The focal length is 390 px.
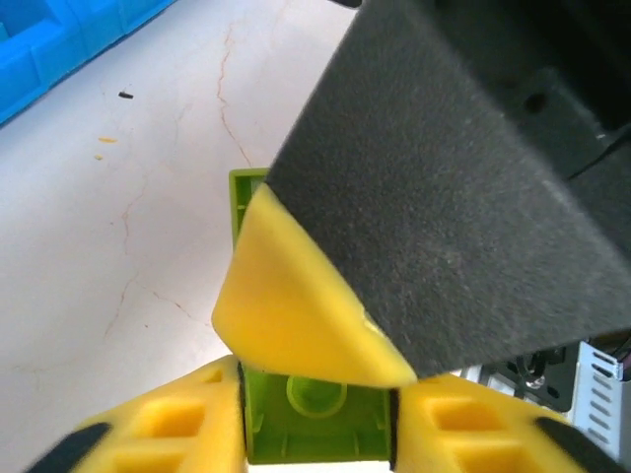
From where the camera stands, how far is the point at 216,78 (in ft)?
1.160

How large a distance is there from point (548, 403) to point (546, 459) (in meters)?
0.285

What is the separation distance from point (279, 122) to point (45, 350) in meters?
0.244

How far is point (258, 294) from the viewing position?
0.220ft

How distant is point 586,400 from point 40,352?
382 millimetres

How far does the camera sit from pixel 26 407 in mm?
206

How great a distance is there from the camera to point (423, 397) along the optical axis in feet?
0.231

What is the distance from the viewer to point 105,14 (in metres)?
0.287

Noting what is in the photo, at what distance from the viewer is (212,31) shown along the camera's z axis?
0.381 meters

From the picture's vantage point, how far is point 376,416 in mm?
87

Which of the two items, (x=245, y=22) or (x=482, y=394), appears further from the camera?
(x=245, y=22)

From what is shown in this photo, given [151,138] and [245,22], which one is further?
[245,22]

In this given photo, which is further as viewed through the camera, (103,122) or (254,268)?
(103,122)

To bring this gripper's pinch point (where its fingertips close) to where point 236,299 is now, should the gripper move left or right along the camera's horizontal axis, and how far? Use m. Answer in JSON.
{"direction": "left", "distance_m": 0.017}

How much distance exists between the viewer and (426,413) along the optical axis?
2.59 inches

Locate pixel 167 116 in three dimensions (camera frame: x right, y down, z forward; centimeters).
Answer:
(-12.3, -9.9, 31.9)

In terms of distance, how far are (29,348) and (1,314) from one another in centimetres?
2.6

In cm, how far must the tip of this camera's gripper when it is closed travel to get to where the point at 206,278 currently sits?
18.8

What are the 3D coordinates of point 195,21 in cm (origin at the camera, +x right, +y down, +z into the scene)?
(-11.9, -21.3, 38.1)

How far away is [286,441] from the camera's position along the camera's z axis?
3.31 inches

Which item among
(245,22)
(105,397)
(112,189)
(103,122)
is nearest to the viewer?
(105,397)

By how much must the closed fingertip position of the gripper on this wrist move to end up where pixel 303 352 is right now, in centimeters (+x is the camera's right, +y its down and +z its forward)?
(-0.4, -1.5, -2.9)

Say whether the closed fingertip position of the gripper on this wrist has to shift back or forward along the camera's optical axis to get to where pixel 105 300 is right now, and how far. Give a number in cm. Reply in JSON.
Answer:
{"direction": "forward", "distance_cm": 14.8}

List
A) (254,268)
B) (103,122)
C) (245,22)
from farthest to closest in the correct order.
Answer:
(245,22) → (103,122) → (254,268)

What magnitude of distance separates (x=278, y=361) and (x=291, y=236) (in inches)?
1.06

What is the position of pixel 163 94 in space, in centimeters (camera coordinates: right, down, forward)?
(-13.0, -12.1, 32.8)

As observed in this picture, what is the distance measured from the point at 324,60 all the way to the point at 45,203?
29.1 centimetres
